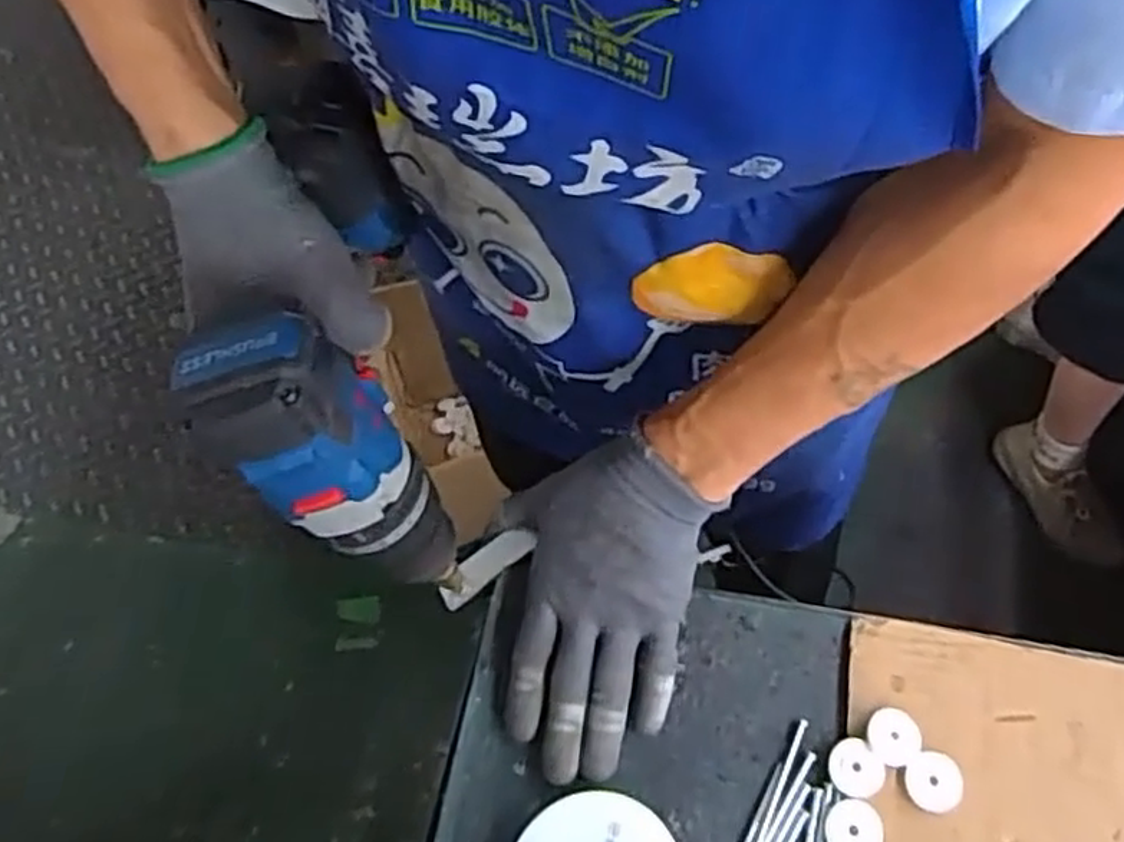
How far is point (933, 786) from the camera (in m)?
0.479
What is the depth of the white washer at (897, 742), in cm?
49.1
